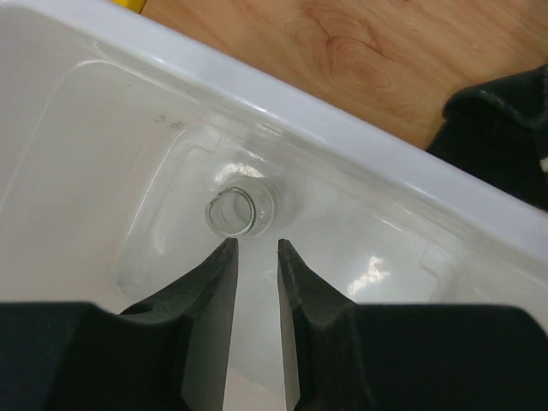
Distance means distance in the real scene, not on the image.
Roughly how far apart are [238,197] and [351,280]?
0.443 ft

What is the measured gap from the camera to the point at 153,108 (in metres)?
0.246

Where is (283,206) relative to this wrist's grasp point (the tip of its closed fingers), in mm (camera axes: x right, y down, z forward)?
(17, -17, 137)

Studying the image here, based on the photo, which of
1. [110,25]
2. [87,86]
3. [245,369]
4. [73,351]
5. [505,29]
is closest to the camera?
[73,351]

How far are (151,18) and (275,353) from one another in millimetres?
321

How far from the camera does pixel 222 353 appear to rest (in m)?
0.112

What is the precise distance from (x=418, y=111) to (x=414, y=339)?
0.271 metres

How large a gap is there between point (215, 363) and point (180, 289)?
0.091 feet

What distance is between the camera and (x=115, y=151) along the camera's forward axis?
244 millimetres

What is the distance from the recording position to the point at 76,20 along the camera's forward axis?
115 millimetres

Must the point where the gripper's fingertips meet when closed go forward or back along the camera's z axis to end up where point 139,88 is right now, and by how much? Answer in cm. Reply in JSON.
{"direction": "forward", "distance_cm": 5.2}

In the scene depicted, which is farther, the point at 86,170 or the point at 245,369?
the point at 245,369

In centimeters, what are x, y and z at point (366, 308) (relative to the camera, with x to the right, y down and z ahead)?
(1.0, 1.1, 3.4)

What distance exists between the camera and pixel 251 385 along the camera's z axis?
0.995ft

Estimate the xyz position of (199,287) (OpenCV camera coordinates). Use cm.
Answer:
(-1.9, 2.3, 8.9)

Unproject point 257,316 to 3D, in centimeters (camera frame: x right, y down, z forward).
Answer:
(-1.3, 10.2, 29.9)

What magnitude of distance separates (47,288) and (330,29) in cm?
30.1

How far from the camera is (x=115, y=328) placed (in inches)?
1.63

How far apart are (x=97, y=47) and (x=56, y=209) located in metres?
0.133

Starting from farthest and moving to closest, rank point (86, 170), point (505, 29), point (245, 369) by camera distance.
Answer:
point (245, 369) → point (505, 29) → point (86, 170)

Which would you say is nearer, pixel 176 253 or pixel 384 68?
pixel 384 68

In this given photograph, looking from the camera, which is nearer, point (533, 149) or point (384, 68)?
point (533, 149)

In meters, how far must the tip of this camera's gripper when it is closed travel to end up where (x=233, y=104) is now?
0.066

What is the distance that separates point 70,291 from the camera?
27.7cm

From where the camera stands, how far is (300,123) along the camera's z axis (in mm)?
106

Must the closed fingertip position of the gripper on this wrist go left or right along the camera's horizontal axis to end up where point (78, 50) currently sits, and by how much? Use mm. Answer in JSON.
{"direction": "left", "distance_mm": 82}

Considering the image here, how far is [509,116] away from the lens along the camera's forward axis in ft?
0.753
